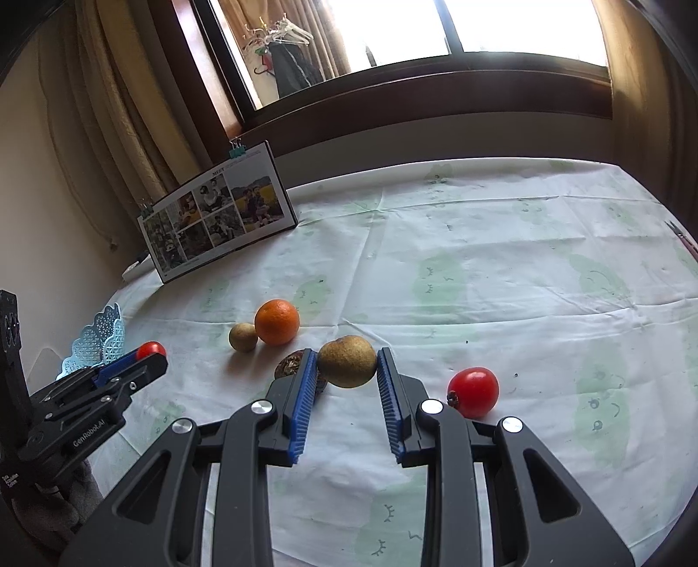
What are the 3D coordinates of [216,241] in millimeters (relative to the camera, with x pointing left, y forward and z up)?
(214, 398, 75)

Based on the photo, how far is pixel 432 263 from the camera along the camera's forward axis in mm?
233

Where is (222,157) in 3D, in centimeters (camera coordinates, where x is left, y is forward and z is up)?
(41.9, 75.7, 43.8)

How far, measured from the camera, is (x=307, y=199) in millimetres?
441

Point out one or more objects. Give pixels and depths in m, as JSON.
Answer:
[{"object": "brownish-green fruit", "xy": [346, 360], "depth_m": 0.113}]

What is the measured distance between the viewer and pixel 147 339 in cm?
30.1

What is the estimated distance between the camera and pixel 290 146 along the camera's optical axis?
0.693m

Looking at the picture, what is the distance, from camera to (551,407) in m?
0.109

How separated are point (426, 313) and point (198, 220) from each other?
38.1cm

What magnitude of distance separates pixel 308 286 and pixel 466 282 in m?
0.151

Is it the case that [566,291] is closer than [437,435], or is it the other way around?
[437,435]

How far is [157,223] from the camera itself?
38.3 centimetres

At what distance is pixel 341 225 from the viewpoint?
1.119 feet

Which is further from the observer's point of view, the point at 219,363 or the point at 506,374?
the point at 219,363

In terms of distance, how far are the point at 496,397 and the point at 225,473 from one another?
129mm

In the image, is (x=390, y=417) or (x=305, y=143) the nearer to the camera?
(x=390, y=417)

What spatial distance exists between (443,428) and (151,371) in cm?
18.7

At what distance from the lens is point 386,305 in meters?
0.215
